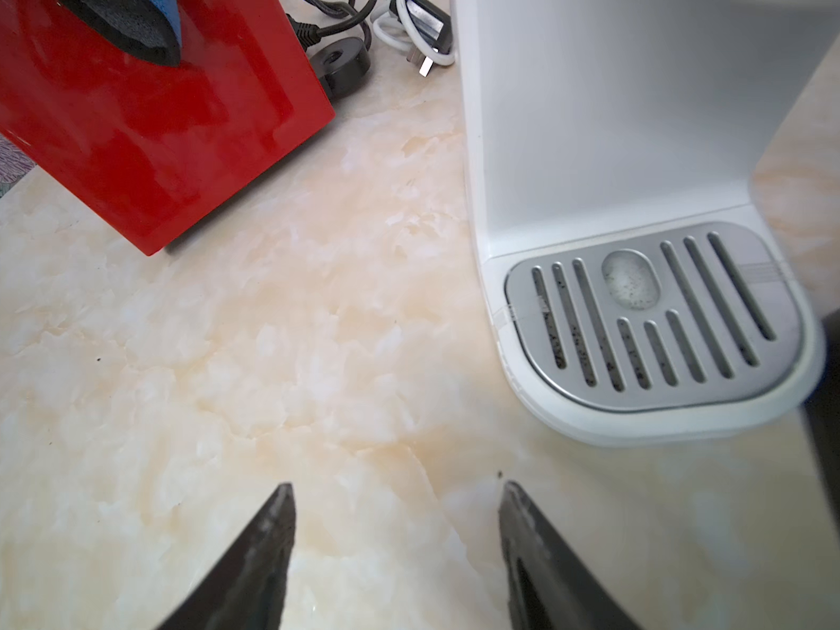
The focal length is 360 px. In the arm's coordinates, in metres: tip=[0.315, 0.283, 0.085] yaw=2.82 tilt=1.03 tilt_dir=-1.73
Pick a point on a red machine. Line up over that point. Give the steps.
Red machine: pixel (155, 140)
Spot straight below the gripper: (442, 519)
Offset right in the image ≈ -0.156 m
Offset up in the image ≈ 0.189 m
Image right, in the arm's axes = (cos(yaw), sin(yaw)) = (cos(2.82), sin(2.82)) = (-0.949, 0.316)
Image up, in the arm's axes = (-sin(yaw), cos(yaw)) = (-0.316, -0.949)
Move = offset right · image right + offset up · image up = -0.156 · (-0.949, 0.316) + 0.189 · (-0.316, -0.949) = (0.088, -0.229) m
Goal = tip + move = (0.315, 0.283) + (0.088, -0.229) = (0.403, 0.054) m
Distance to move = √(0.088² + (-0.229)²) = 0.245 m
Lined up already (within 0.02 m)? 0.245 ≥ 0.02, so no
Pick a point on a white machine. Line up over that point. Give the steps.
White machine: pixel (628, 102)
Spot straight below the gripper: (442, 519)
Offset right in the image ≈ 0.089 m
Offset up in the image ≈ 0.120 m
Image right, in the arm's axes = (cos(yaw), sin(yaw)) = (cos(2.82), sin(2.82)) = (-0.949, 0.316)
Image up, in the arm's axes = (-sin(yaw), cos(yaw)) = (-0.316, -0.949)
Move = offset right · image right + offset up · image up = 0.089 · (-0.949, 0.316) + 0.120 · (-0.316, -0.949) = (-0.122, -0.086) m
Goal = tip + move = (0.315, 0.283) + (-0.122, -0.086) = (0.193, 0.197) m
Distance to move = √((-0.122)² + (-0.086)²) = 0.149 m
Lined up already (within 0.02 m)? 0.149 ≥ 0.02, so no
